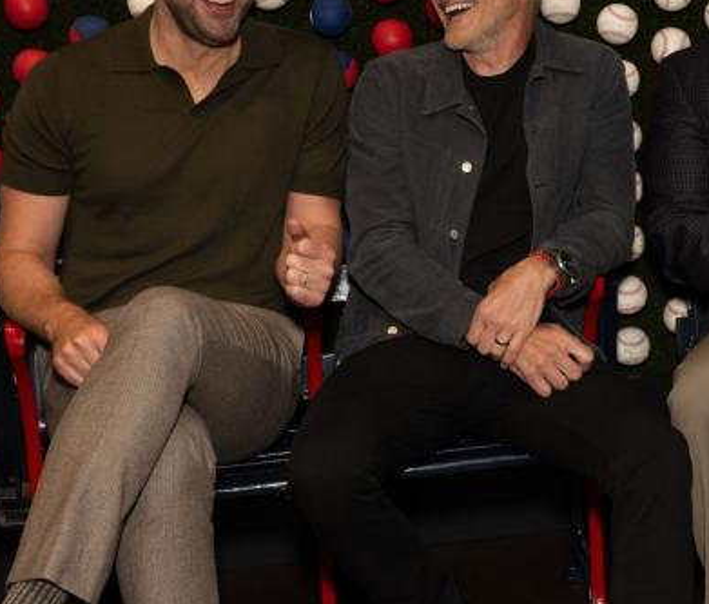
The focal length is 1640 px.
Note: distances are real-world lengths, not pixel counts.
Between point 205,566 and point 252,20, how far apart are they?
1.30 meters

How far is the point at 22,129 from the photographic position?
3.16 metres

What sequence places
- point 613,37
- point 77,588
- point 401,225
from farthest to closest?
point 613,37
point 401,225
point 77,588

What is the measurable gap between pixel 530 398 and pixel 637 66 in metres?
1.27

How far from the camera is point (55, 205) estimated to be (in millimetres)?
3187

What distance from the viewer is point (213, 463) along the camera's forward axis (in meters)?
2.74

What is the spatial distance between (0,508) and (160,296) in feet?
2.09

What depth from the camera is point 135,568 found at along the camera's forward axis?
101 inches

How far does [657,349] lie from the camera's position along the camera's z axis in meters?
4.05

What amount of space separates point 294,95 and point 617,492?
103 centimetres

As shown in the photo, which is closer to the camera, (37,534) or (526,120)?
(37,534)

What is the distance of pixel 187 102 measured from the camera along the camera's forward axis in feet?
10.4

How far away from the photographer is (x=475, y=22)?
307 centimetres

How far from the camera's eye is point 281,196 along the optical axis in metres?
3.16

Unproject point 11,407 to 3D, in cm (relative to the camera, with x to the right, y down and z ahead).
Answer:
(-64, 20, 317)

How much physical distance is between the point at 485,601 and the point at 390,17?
4.42 ft

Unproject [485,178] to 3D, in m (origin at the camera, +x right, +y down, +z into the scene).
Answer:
(0.25, -0.24, 3.11)

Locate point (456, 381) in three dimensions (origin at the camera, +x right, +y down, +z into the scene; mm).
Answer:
(181, 142, 2909)

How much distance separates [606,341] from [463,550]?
867 mm

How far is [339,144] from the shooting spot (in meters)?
3.19

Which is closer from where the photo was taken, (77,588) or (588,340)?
(77,588)

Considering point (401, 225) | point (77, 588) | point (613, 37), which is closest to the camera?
point (77, 588)

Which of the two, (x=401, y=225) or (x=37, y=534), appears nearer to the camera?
(x=37, y=534)
